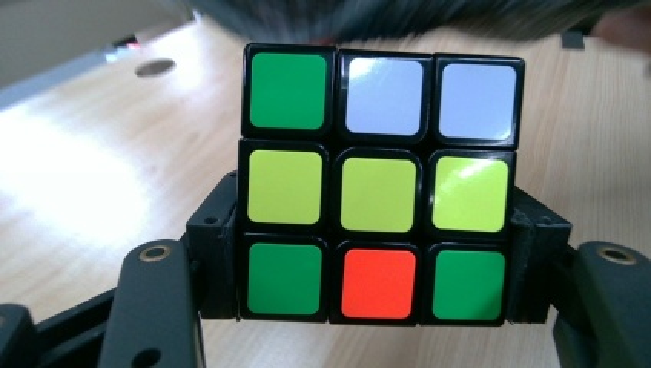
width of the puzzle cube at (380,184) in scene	6.2 cm.
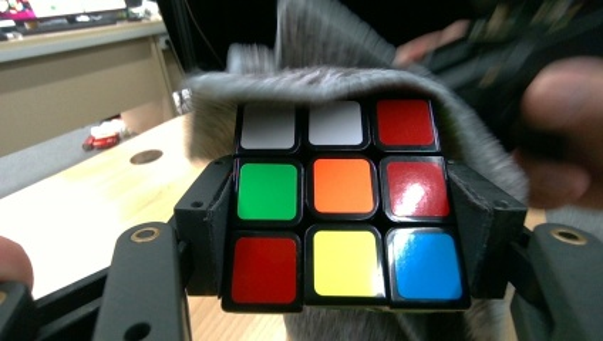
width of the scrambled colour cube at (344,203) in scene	6.2 cm.
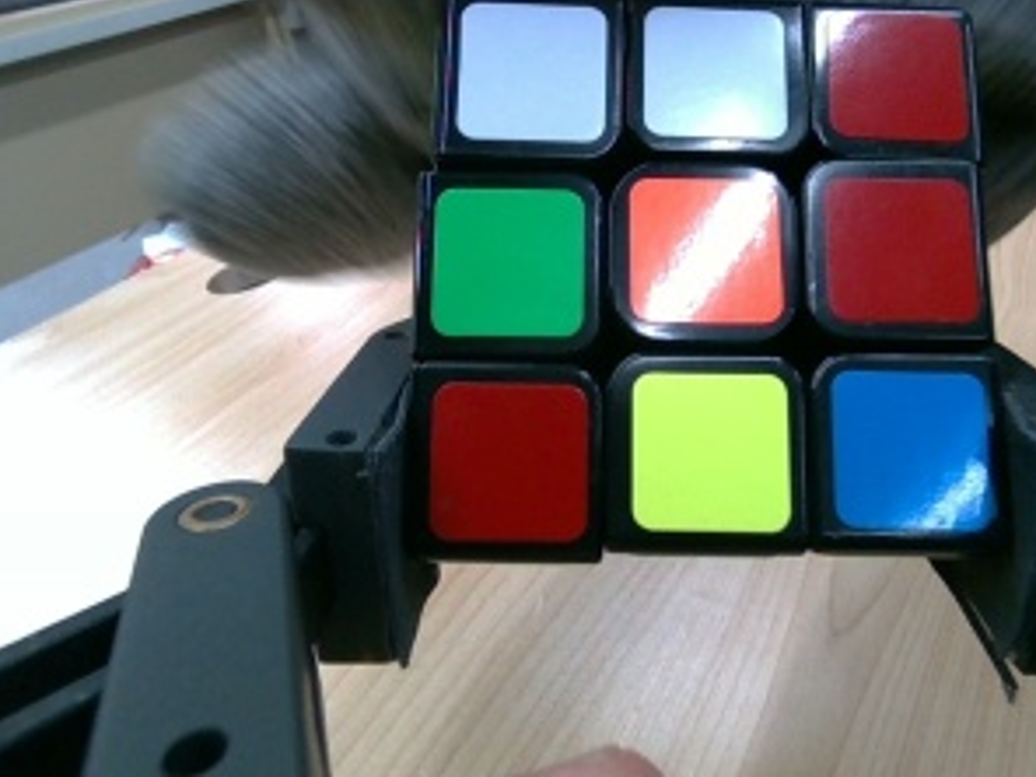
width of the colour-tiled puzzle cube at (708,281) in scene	6.2 cm.
